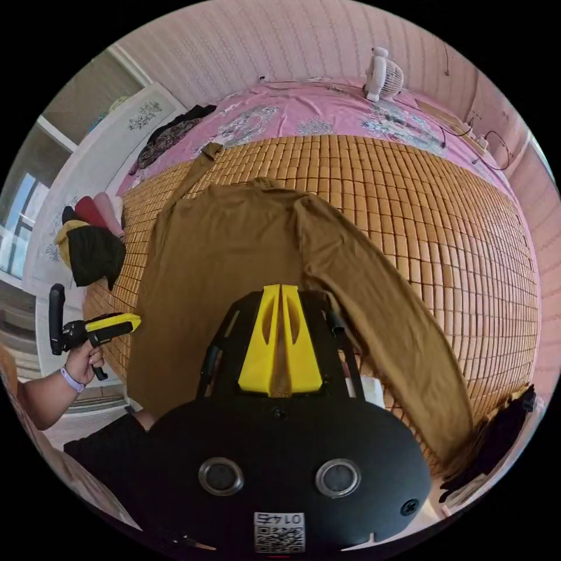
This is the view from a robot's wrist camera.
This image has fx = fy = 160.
Quick one: depth of pixel (422, 228)?
Answer:
Roughly 21.6 cm.
How far back from the lens is pixel (160, 246)?
Answer:
Roughly 35.1 cm.
What's the z-distance of pixel (279, 137) from the camera?
Answer:
Roughly 34.7 cm.
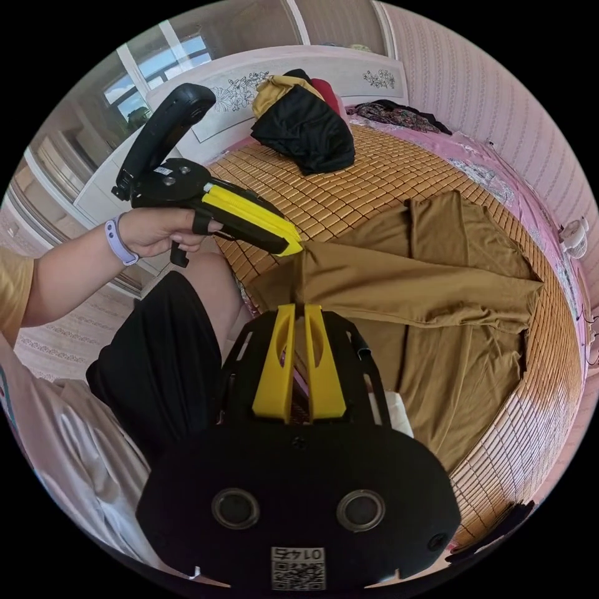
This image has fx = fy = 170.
Quick one: depth of pixel (310, 175)?
Answer:
Roughly 35.8 cm.
How far back from the lens is pixel (264, 243)?
Answer:
Roughly 13.6 cm.
What's the z-distance of pixel (302, 228) from the camera?
Answer:
Roughly 29.2 cm.
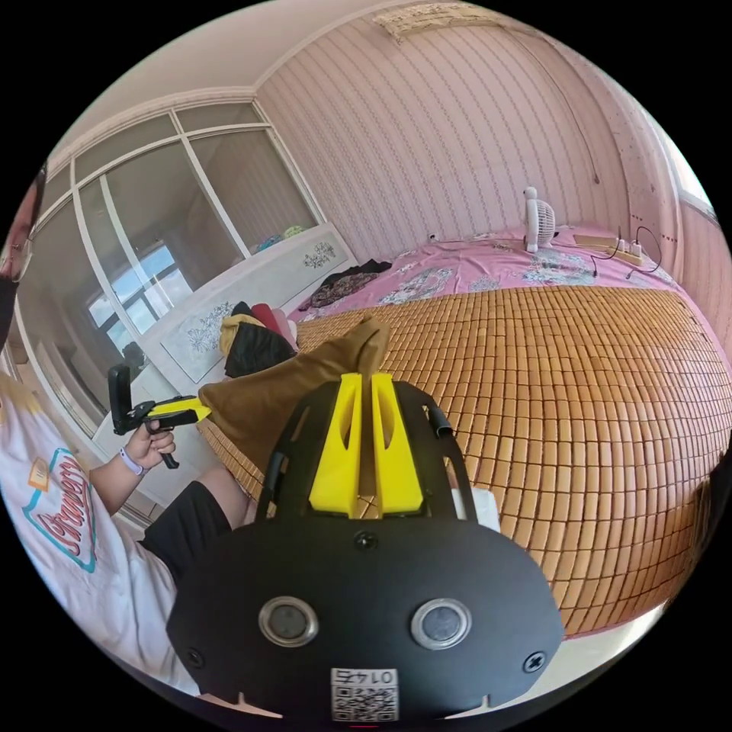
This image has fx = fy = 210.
Quick one: depth of pixel (409, 308)?
Answer:
Roughly 74.3 cm.
How far back from the lens is pixel (439, 311)?
Answer:
Roughly 62.7 cm.
What's the z-distance of pixel (422, 356) from the camera?
Answer:
Roughly 51.0 cm.
